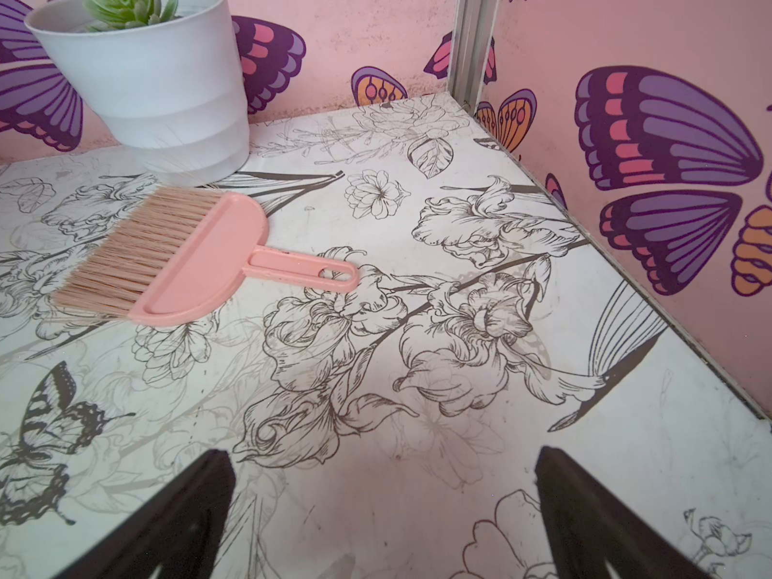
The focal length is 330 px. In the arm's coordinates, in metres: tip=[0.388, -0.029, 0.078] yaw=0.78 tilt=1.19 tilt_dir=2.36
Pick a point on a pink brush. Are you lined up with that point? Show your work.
Pink brush: at (173, 260)
Spot straight below the gripper: (385, 514)
Gap right in the picture ≈ -0.148 m
Gap up in the picture ≈ 0.134 m
Picture right, in the arm's axes = (cos(yaw), sin(yaw)) = (cos(0.78), sin(0.78)) = (0.711, 0.703)
Picture up, in the arm's axes = (-sin(yaw), cos(yaw)) = (-0.703, 0.711)
Move = gap right × picture right + gap up × picture up = -0.148 × (0.711, 0.703) + 0.134 × (-0.703, 0.711) = (-0.199, -0.009) m
Target = tip + move = (0.388, -0.029) + (-0.199, -0.009) = (0.189, -0.038) m
Length of the move = √((-0.199)² + (-0.009)²) = 0.199 m
Lined up (within 0.02 m)? 0.199 ≥ 0.02, so no
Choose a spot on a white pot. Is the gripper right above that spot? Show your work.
White pot: at (157, 77)
Spot straight below the gripper: (385, 514)
Gap right in the picture ≈ -0.153 m
Gap up in the picture ≈ 0.212 m
Picture right, in the arm's axes = (cos(yaw), sin(yaw)) = (cos(0.78), sin(0.78)) = (0.711, 0.703)
Picture up, in the arm's axes = (-sin(yaw), cos(yaw)) = (-0.703, 0.711)
Move = gap right × picture right + gap up × picture up = -0.153 × (0.711, 0.703) + 0.212 × (-0.703, 0.711) = (-0.258, 0.043) m
Target = tip + move = (0.388, -0.029) + (-0.258, 0.043) = (0.130, 0.014) m
Length of the move = √((-0.258)² + 0.043²) = 0.262 m
Lined up (within 0.02 m)? 0.262 ≥ 0.02, so no
